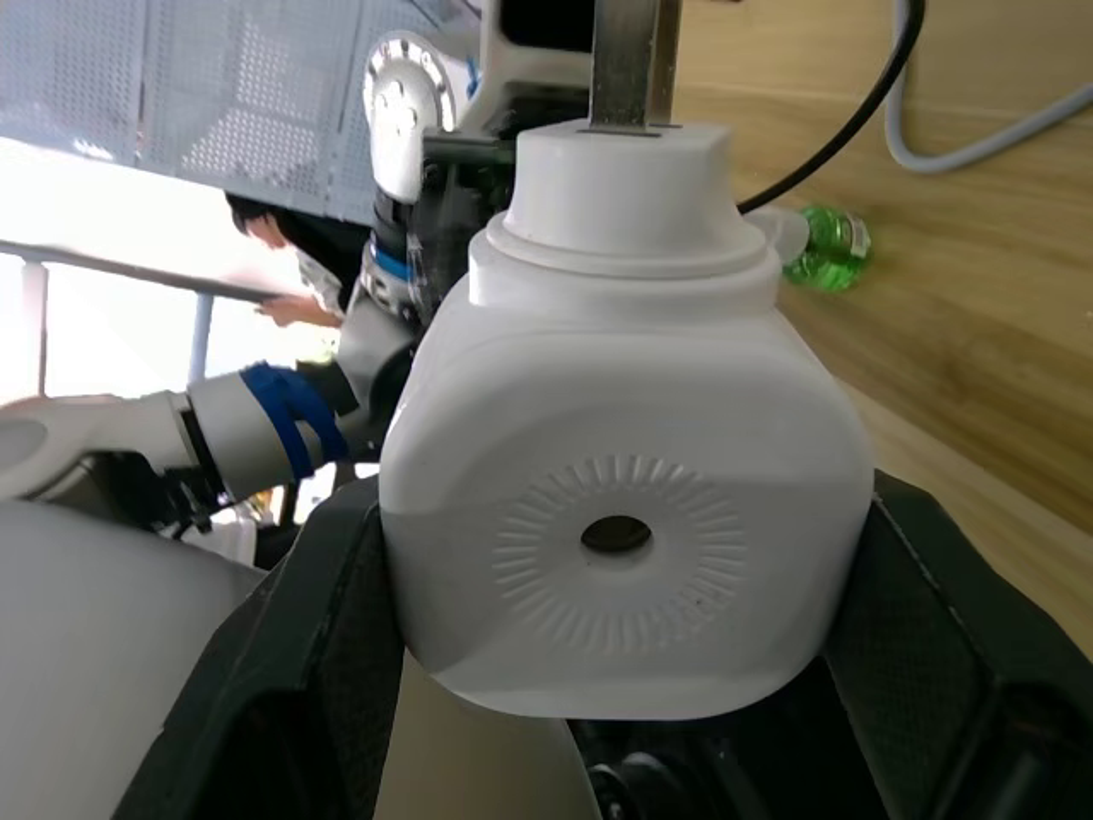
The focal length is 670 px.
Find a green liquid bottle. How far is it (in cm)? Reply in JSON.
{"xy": [837, 255], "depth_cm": 35.2}
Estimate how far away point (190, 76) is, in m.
1.17
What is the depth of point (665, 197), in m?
0.07
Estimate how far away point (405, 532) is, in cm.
7.6
